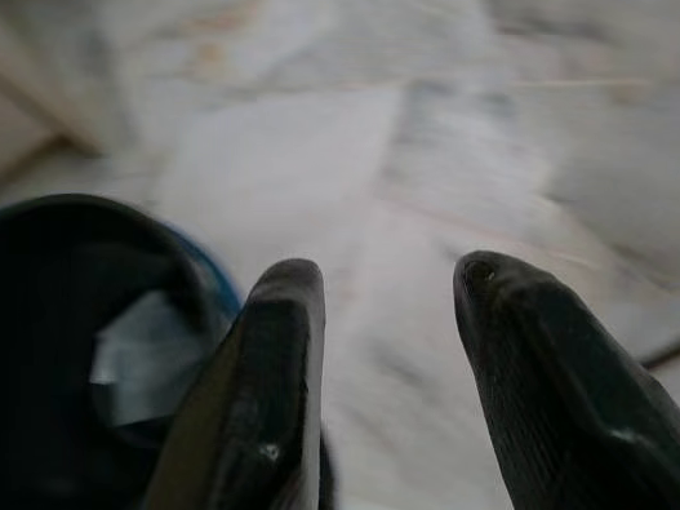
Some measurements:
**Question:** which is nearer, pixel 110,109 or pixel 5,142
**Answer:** pixel 5,142

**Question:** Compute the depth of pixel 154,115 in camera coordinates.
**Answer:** 816 mm

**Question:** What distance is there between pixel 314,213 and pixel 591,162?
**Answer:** 419 mm

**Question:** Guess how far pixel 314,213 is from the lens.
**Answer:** 773 mm

